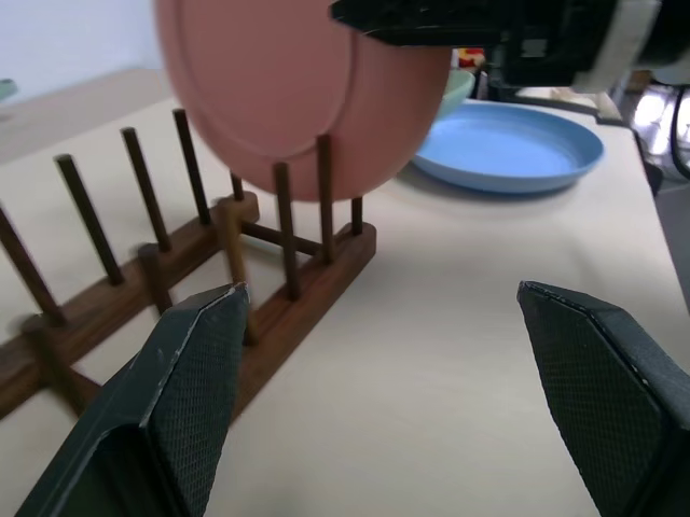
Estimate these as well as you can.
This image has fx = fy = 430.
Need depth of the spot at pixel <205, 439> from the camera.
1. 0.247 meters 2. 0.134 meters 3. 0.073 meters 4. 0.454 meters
3.
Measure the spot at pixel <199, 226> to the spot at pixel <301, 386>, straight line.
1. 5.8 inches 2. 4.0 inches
1.
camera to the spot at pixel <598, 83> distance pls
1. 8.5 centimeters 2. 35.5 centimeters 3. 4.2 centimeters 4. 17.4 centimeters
4.
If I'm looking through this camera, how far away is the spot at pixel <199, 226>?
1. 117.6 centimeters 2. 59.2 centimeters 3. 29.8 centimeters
3.
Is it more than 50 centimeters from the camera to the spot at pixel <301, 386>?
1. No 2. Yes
1.
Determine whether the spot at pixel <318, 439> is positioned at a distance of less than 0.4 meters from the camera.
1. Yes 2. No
1.
